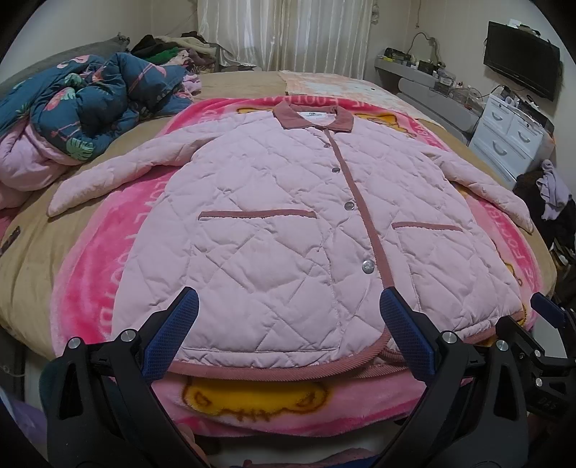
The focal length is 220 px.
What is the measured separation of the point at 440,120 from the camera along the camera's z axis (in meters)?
1.401

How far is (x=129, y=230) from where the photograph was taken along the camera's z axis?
0.913 ft

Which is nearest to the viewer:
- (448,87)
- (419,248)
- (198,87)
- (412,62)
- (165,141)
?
(419,248)

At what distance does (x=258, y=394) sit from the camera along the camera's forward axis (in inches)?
6.82

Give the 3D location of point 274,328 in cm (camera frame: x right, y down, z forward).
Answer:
(-1.2, 8.6, 17.8)

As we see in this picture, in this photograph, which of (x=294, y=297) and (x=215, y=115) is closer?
(x=294, y=297)

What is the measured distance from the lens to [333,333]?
0.183 meters

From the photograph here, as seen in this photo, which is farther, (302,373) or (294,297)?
(294,297)

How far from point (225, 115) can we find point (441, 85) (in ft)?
7.561

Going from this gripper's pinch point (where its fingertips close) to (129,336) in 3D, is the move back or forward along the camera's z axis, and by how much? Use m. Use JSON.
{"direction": "back", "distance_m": 0.069}

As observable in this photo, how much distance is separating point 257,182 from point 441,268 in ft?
0.910

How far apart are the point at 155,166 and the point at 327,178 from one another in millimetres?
365

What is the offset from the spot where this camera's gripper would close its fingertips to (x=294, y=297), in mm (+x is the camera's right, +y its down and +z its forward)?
(6, 28, 67)

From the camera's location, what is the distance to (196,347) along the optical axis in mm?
168

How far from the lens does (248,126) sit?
19.16 inches

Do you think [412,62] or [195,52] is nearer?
[195,52]

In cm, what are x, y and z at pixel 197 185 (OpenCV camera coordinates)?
(-13.6, -6.5, 30.9)

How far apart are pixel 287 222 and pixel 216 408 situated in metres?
0.224

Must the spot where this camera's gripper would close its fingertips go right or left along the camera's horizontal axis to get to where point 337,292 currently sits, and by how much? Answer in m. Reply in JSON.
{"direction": "right", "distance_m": 0.049}

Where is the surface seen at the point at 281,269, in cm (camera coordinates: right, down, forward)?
(-0.6, 3.9, 21.4)

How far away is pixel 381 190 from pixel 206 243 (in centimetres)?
27.1

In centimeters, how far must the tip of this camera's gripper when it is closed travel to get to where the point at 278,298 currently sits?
7.1

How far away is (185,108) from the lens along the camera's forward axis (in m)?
0.628

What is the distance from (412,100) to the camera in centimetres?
170.5

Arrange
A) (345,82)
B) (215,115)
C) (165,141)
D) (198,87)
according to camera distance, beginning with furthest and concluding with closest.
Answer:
(345,82), (198,87), (215,115), (165,141)

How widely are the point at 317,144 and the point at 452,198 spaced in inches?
11.87

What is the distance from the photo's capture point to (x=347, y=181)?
13.55 inches
